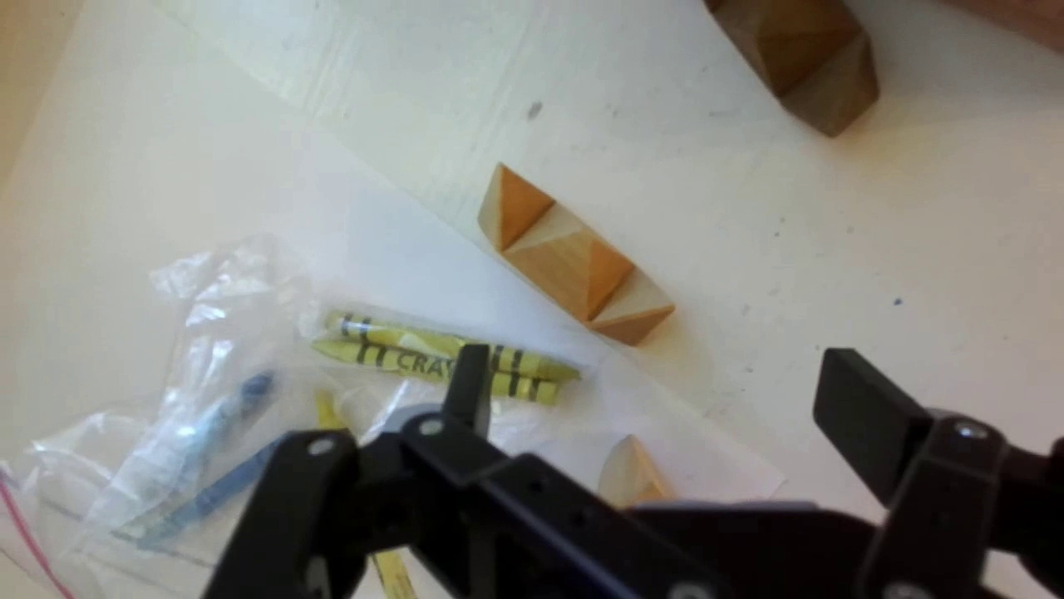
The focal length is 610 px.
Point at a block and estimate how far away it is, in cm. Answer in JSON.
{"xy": [570, 263], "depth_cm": 17.1}
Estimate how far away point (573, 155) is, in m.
0.187
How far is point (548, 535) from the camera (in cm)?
8.1
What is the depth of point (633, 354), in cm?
19.2
